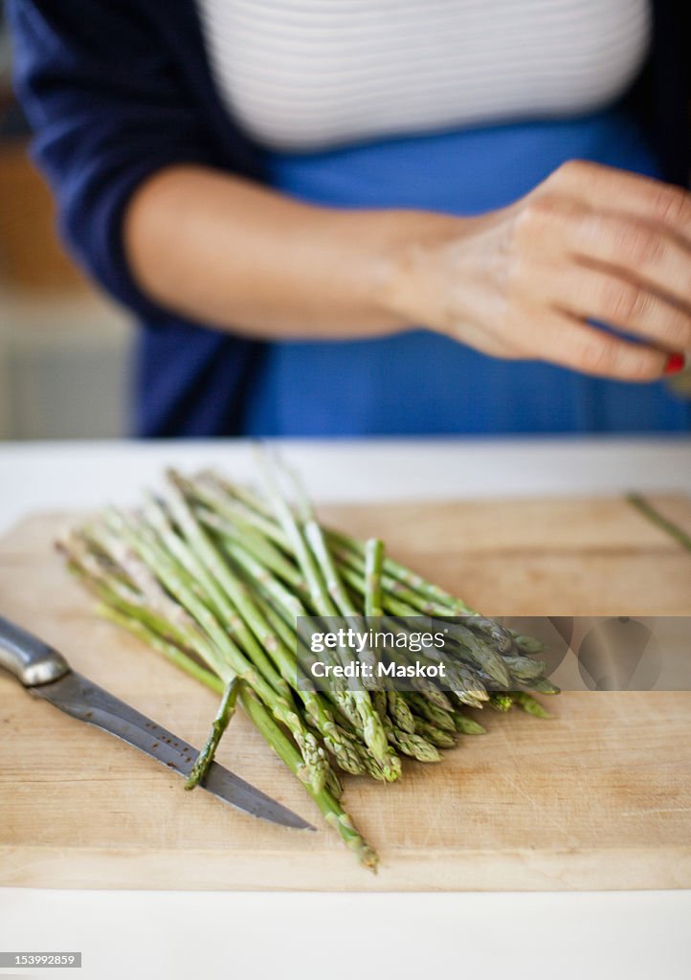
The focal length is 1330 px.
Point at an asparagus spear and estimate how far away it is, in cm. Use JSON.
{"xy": [213, 736], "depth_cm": 49.5}
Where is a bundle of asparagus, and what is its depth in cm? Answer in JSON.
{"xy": [251, 640], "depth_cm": 55.1}
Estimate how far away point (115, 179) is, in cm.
78.2
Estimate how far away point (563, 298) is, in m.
0.560
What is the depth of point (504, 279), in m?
0.575
